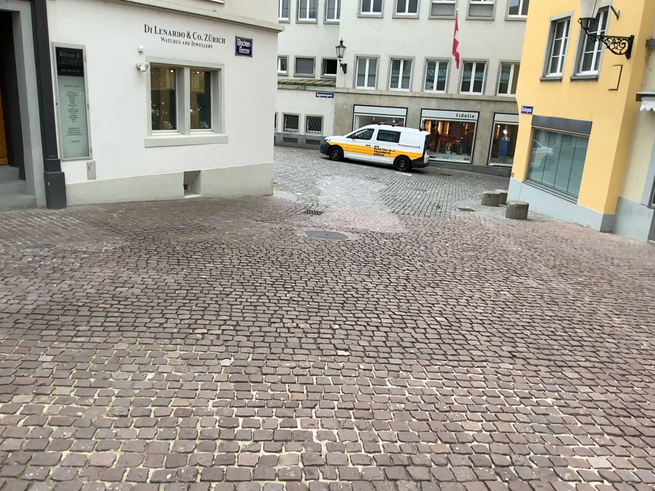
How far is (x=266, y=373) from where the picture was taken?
346 centimetres

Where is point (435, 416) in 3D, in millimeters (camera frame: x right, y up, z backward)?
(638, -967, -3070)

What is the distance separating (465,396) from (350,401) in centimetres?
75

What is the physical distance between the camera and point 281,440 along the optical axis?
107 inches

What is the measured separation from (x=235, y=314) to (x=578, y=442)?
267 cm

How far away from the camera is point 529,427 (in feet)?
10.0

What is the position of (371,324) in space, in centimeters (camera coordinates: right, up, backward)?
(41, -66, -457)

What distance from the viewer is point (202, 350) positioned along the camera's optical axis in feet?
12.2

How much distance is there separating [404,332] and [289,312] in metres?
1.00

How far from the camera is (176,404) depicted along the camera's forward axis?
298 centimetres

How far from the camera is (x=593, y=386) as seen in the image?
373 cm

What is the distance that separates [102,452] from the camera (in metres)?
2.49

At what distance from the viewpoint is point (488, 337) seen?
4.55m

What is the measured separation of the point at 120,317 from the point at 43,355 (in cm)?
82

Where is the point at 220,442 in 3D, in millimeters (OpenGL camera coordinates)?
(-498, -960, -2652)

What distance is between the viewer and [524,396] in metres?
3.44

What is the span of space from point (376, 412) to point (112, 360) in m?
1.69
